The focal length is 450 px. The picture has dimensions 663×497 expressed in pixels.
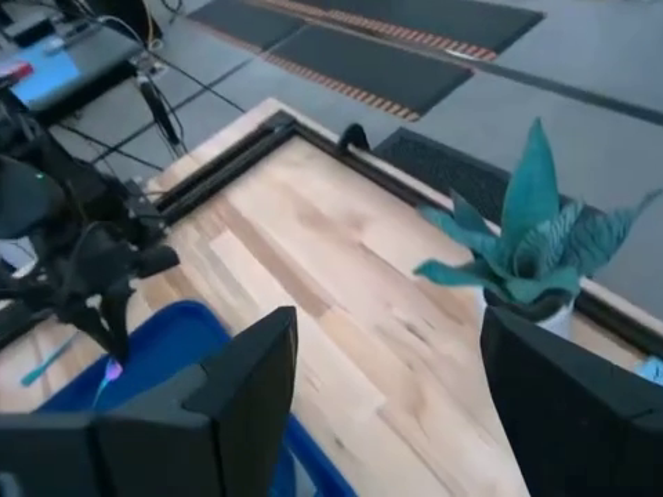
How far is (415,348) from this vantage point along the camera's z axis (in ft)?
1.803

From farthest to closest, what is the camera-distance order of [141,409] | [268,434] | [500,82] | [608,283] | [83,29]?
1. [500,82]
2. [608,283]
3. [83,29]
4. [268,434]
5. [141,409]

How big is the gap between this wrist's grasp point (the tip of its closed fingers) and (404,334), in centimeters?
47.2

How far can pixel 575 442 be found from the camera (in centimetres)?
6.7

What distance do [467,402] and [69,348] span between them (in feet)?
2.022

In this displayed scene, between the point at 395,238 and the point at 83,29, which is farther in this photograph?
the point at 83,29

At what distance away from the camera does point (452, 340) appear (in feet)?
1.776

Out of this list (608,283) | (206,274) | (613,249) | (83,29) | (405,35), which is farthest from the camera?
(405,35)

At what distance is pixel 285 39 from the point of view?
3.533m

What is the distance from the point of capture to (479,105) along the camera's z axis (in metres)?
2.297

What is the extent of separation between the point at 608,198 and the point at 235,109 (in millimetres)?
2301

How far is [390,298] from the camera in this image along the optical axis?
1.988ft

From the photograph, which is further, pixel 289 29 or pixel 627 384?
pixel 289 29

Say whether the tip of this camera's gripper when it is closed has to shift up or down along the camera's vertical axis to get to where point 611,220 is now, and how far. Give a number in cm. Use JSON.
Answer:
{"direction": "up", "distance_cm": 4.4}

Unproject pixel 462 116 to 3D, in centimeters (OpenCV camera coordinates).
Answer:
(67.0, -67.5, 228.6)

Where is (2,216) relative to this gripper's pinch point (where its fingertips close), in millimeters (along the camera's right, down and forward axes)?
(-295, -47, 282)

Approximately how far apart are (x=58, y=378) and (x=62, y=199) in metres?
0.398

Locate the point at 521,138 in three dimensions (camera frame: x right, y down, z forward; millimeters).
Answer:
(877, -506, 2044)

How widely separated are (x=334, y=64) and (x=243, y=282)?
268.7 centimetres

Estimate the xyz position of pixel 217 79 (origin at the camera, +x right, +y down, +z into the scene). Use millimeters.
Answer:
(-855, -1274, 3435)

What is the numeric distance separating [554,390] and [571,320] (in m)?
0.504

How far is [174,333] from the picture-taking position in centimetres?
68.1

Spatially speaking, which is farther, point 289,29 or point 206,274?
point 289,29

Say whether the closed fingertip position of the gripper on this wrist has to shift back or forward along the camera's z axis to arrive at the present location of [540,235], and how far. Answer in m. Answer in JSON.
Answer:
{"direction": "forward", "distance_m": 0.288}

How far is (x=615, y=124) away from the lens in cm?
191.4

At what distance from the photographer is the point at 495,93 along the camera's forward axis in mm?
2328

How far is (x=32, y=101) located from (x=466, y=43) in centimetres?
243.1
